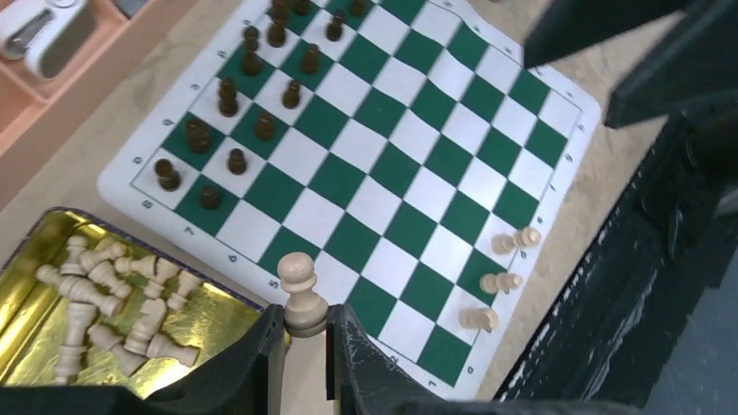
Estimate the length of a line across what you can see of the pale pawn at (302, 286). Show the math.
Physical span ≈ 2.8 cm
Edge pixels: (297, 251), (309, 335)
Span in pixels = √((309 - 297)² + (335 - 251)²) = 85 px
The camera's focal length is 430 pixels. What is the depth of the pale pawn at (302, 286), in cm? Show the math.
Distance = focal length · physical span / span in pixels = 430 · 2.8 / 85 = 14.2 cm
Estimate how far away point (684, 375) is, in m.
0.379
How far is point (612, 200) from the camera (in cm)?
40.6
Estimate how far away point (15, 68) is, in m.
0.279
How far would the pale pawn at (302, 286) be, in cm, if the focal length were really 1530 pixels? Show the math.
Distance = focal length · physical span / span in pixels = 1530 · 2.8 / 85 = 50.4 cm
